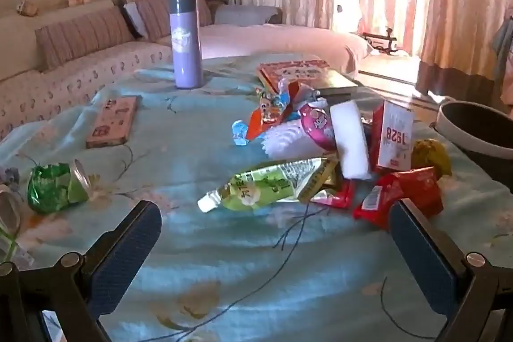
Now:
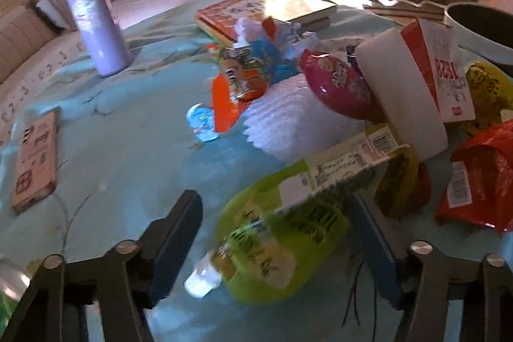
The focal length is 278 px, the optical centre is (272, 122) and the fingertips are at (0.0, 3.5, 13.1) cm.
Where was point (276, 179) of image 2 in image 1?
[267, 164]
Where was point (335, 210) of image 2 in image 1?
[289, 183]
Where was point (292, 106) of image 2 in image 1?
[290, 131]
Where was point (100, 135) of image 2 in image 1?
[168, 122]
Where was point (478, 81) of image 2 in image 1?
[418, 148]
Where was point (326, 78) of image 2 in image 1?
[311, 121]
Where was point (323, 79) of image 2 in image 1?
[310, 121]
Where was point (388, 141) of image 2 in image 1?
[330, 159]
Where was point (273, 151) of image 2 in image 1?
[272, 154]
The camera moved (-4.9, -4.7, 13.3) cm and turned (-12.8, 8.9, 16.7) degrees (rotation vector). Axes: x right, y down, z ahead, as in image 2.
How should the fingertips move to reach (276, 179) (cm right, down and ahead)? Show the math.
Match in image 1: (267, 164)
Lens distortion: small
Without the rotation = (267, 164) rotated by (12.8, -8.9, -16.7) degrees = (227, 108)
Parallax in y = 108 - 179 = -71 px
Pixels from centre = 108 - 122 = -14 px
Depth = (focal length × move down - pixels from centre × move ahead) / parallax = (278 × (-4.7) - (-14) × 13.3) / (-71) = (-1306.6 - (-186.2)) / (-71) = -1120.4 / (-71) = 15.8 cm
Right of the camera = (x - centre x) × depth / focal length = (276 - 272) × 15.8 / 278 = 0.2 cm
Down from the camera = (y - centre y) × depth / focal length = (179 - 122) × 15.8 / 278 = 3.2 cm
Offset = (right, down, depth) - fingertips = (0.2, 3.2, 15.8) - (0.0, 3.5, 13.1) = (0.2, -0.3, 2.7) cm
Between the fingers? no
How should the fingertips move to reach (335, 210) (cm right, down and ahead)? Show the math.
Match in image 1: (289, 183)
Lens distortion: small
Without the rotation = (289, 183) rotated by (12.8, -8.9, -16.7) degrees = (254, 120)
Parallax in y = 120 - 210 = -90 px
Pixels from centre = 120 - 122 = -2 px
Depth = (focal length × move down - pixels from centre × move ahead) / parallax = (278 × (-4.7) - (-2) × 13.3) / (-90) = (-1306.6 - (-26.6)) / (-90) = -1280 / (-90) = 14.2 cm
Right of the camera ≈ 3.4 cm
Down from the camera ≈ 4.8 cm
Offset = (right, down, depth) - fingertips = (3.4, 4.8, 14.2) - (0.0, 3.5, 13.1) = (3.4, 1.3, 1.1) cm
Between the fingers? maybe
